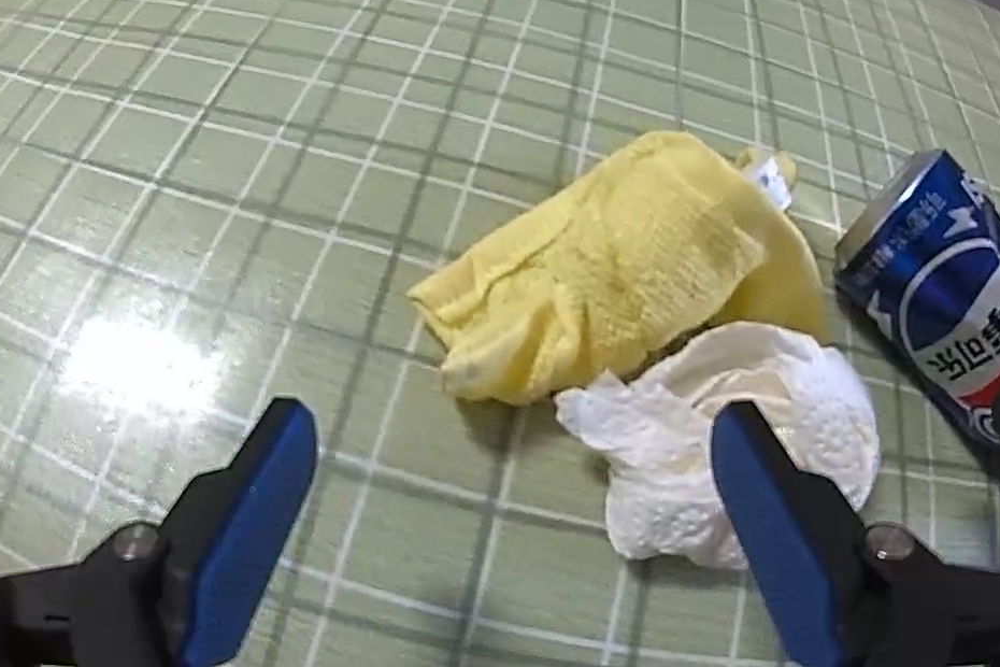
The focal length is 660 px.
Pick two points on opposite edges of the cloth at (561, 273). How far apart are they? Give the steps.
Actual span ≈ 10.5 cm
Opposite edges: (418, 307), (790, 221)
Apparent span = √((790 − 418)² + (307 − 221)²) = 382 px
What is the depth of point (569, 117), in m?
0.251
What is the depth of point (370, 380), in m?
0.180
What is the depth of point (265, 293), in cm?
19.1
